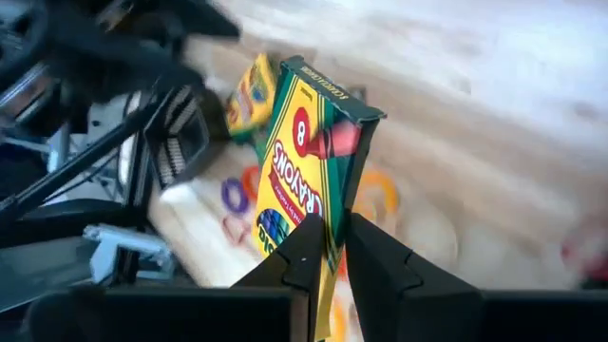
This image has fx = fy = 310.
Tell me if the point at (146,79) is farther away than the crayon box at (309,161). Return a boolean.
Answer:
True
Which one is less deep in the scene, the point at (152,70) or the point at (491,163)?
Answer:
The point at (152,70)
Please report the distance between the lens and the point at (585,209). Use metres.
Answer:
0.199 m
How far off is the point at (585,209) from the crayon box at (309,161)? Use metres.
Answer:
0.206 m
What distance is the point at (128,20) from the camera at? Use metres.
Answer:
0.202 m
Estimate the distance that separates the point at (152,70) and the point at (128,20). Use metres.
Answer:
0.063 m
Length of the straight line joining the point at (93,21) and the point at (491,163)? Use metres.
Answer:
0.273 m
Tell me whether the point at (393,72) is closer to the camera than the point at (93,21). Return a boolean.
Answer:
False
